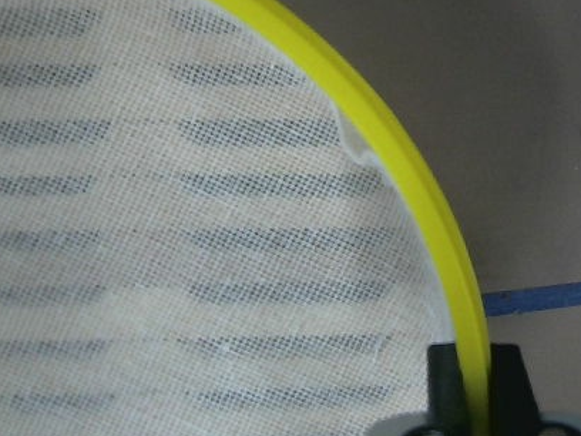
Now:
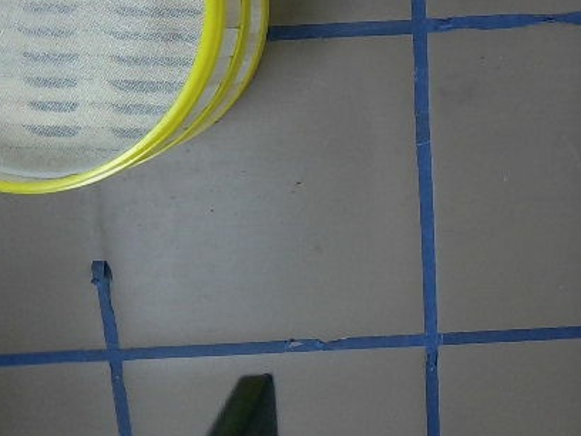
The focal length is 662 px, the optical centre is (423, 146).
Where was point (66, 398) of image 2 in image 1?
out of view
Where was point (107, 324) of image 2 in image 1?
out of view
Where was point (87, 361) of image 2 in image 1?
out of view
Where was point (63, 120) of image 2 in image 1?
out of view
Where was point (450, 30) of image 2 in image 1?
out of view
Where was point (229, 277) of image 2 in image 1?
out of view
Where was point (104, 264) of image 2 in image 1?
out of view
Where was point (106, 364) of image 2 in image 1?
out of view
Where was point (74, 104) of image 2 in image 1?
out of view
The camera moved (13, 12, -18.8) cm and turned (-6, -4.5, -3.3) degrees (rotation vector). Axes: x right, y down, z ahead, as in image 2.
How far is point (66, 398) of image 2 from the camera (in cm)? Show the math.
Same point in image 1: out of view, so can't triangulate
Depth by eye ≈ 51.6 cm
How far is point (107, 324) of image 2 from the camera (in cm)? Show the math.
Same point in image 1: out of view, so can't triangulate
Depth by eye ≈ 50.5 cm
